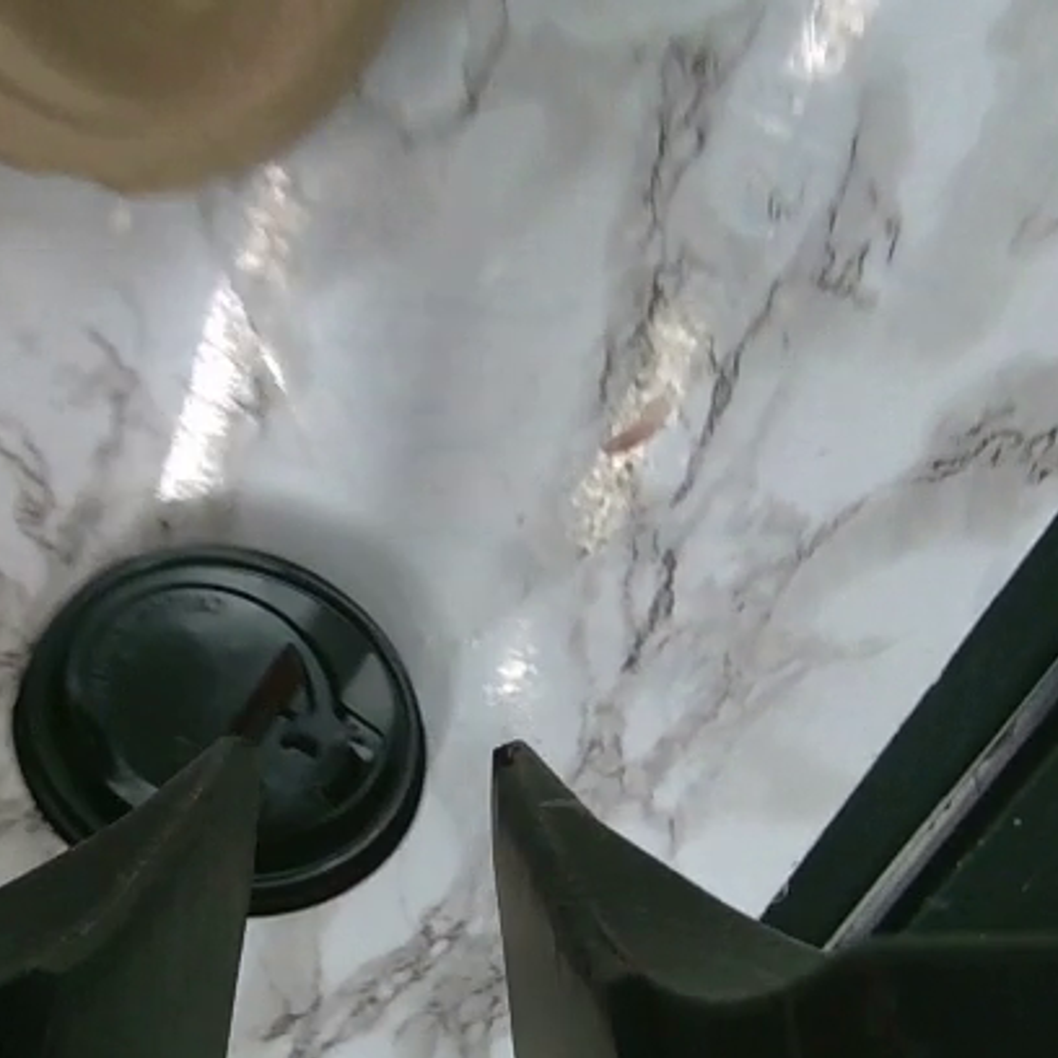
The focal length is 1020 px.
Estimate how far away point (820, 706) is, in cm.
23.7
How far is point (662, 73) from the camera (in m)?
0.181
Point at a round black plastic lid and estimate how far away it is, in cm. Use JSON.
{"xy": [154, 659], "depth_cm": 23.0}
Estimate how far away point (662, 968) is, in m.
0.069
